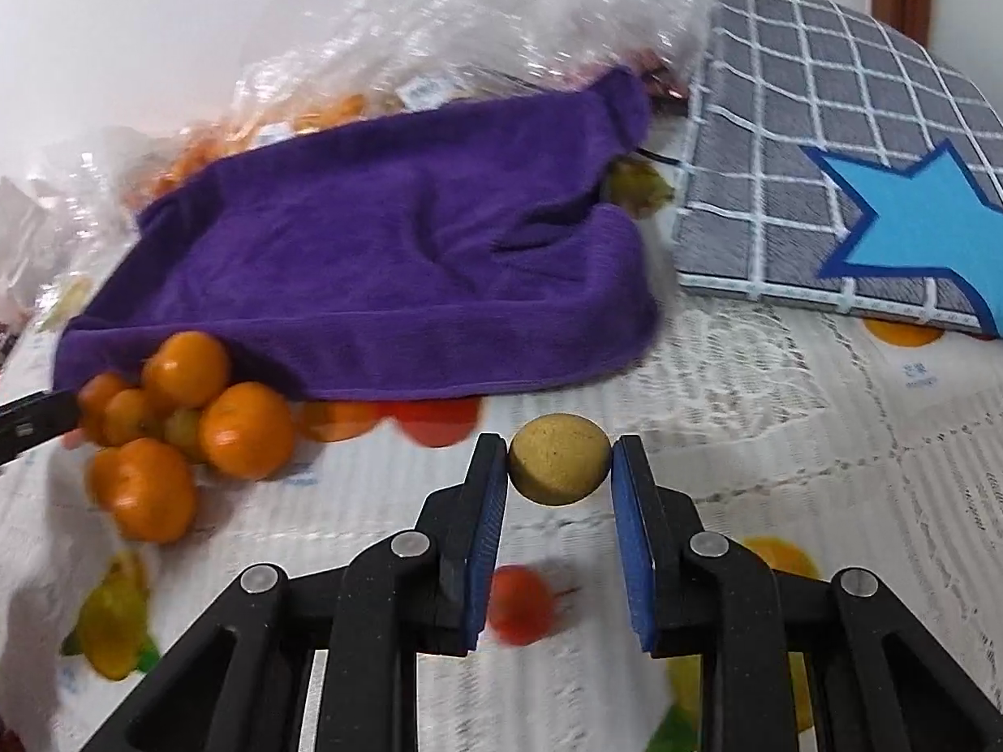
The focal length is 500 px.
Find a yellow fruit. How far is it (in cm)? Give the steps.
Position in the image: (558, 458)
Edges: (560, 413), (560, 506)
Size in the image = 506 − 413 = 93 px
True size ≈ 2.2 cm
Distance from the camera = focal length × true size ÷ size in the image = 500 × 2.2 ÷ 93 = 11.8 cm
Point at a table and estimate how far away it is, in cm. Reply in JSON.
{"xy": [915, 501], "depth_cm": 13.0}
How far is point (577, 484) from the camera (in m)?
0.111
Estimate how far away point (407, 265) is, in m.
0.242
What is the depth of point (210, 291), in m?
0.256
